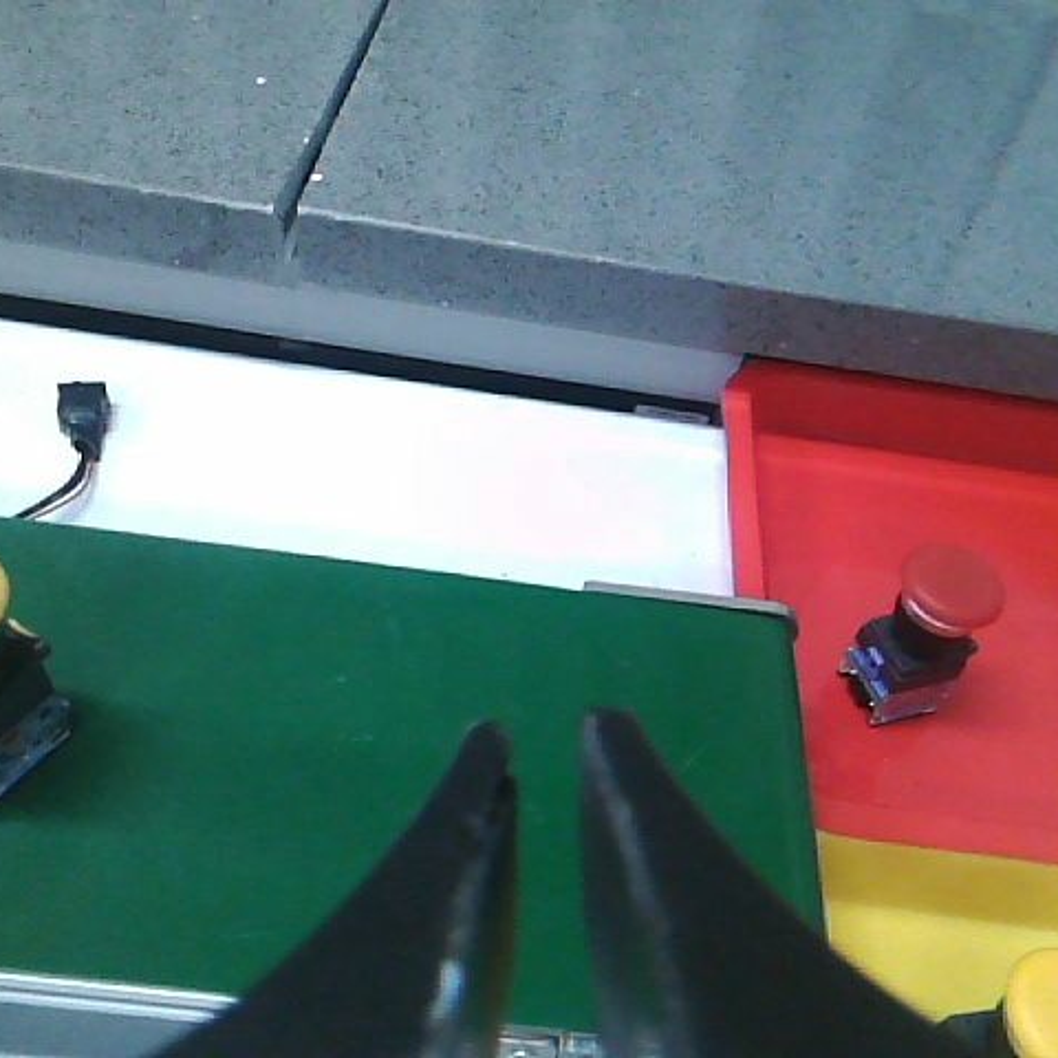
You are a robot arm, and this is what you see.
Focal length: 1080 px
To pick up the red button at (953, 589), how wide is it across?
Around 3.6 centimeters across.

